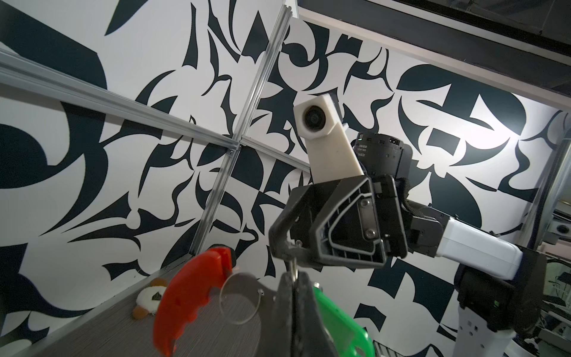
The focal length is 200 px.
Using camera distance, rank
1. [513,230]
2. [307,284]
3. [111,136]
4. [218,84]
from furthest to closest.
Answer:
[513,230] > [218,84] > [111,136] > [307,284]

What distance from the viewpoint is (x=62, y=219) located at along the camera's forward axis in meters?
0.34

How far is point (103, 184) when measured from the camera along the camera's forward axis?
378mm

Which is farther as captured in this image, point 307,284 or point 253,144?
point 253,144

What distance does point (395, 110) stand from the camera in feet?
2.36

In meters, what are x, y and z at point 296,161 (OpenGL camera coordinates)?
(0.013, 0.031, -0.740)

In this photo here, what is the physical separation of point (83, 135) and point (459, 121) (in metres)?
0.99

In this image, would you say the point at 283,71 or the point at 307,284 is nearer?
the point at 307,284

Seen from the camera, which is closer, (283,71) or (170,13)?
(170,13)

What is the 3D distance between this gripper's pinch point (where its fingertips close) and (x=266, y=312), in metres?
0.08

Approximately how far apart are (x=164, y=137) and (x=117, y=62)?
0.18m

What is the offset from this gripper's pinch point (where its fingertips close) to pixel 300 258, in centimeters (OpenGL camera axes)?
(0.6, -0.4, -4.1)

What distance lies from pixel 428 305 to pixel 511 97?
0.72 m

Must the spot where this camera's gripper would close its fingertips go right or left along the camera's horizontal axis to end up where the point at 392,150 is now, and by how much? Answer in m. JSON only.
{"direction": "right", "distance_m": 0.114}

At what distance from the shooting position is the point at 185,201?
64.4cm

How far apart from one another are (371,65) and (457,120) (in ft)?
1.13

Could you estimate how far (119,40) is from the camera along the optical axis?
310 millimetres

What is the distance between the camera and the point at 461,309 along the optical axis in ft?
1.25

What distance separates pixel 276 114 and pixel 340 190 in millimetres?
677

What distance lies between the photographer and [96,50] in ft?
0.95

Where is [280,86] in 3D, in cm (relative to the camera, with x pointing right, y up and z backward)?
(-4.9, 30.9, -77.9)

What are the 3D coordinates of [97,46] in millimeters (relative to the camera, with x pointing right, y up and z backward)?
(-284, 169, -289)

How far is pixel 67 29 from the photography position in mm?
255

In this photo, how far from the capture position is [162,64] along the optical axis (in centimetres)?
39.1

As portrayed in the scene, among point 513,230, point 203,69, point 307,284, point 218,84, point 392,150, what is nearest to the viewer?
point 307,284

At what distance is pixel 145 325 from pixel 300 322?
0.57m

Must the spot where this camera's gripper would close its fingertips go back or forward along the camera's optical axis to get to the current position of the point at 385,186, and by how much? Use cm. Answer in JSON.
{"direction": "forward", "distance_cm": 8.0}
